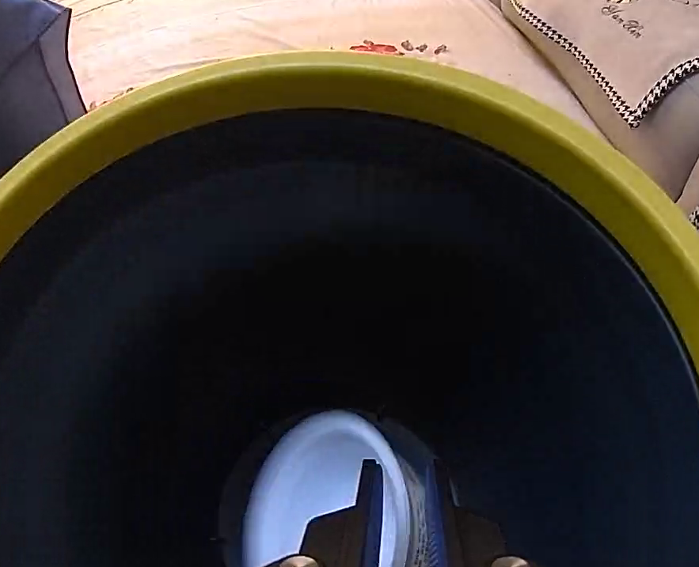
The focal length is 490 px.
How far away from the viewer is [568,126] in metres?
0.12

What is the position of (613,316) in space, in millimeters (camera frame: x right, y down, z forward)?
(71, 7, 118)

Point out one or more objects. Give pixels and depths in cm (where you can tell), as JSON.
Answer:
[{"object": "yellow-rimmed bin", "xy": [320, 92], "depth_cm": 13.6}, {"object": "white plastic cup", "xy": [328, 496]}]

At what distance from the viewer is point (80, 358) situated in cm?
14.4

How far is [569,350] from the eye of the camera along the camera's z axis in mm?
129

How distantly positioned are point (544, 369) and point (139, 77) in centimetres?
110.9

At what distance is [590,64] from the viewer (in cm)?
75.4

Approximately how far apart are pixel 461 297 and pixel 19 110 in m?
0.35

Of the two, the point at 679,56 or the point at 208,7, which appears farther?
the point at 208,7

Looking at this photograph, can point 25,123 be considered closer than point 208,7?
Yes

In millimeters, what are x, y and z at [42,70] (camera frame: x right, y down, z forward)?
(-247, -178, 306)

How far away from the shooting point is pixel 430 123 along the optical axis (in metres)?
0.14

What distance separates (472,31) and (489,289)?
3.610 feet

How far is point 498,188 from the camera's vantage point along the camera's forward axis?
0.437ft

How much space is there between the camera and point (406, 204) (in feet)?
0.48

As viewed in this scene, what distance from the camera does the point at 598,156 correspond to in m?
0.11

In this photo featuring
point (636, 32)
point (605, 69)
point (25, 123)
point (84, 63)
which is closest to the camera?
point (25, 123)

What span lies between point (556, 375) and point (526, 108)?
0.255ft
